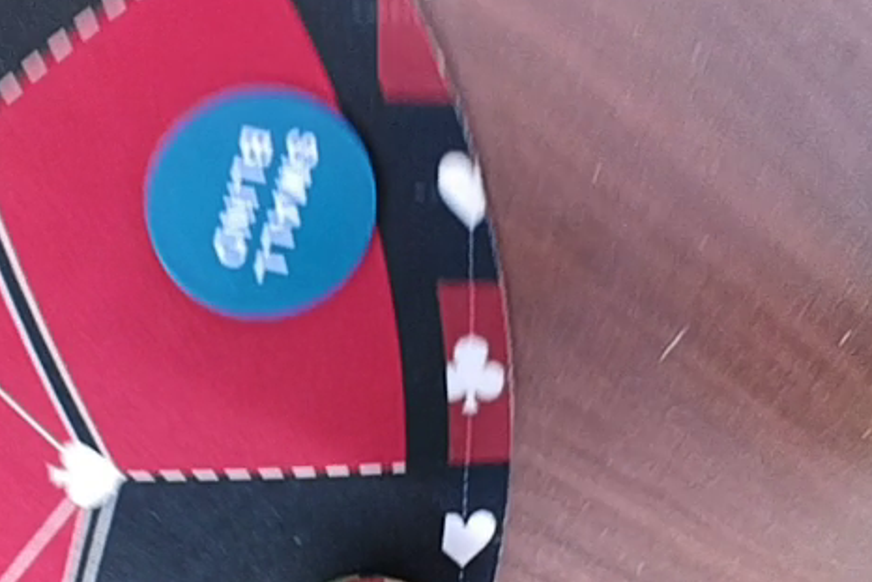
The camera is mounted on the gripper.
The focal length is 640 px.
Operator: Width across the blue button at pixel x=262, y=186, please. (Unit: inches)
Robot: 1.9 in
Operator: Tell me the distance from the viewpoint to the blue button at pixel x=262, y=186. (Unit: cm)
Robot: 12.8 cm
